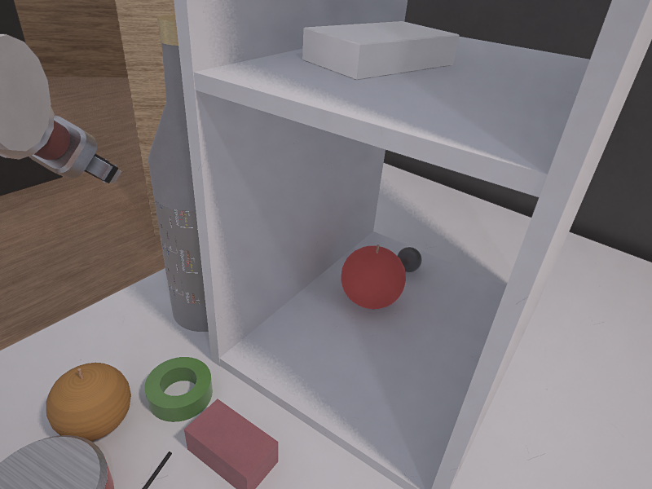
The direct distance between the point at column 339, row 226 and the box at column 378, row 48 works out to 28 cm.
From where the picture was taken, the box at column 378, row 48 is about 31 cm away.
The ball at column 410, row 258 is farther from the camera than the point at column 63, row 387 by 21 cm.
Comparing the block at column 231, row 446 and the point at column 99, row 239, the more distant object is the point at column 99, row 239.
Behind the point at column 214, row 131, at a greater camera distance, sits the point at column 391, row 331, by 16 cm.
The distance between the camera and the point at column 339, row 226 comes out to 57 cm.
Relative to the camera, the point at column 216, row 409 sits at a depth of 38 cm.
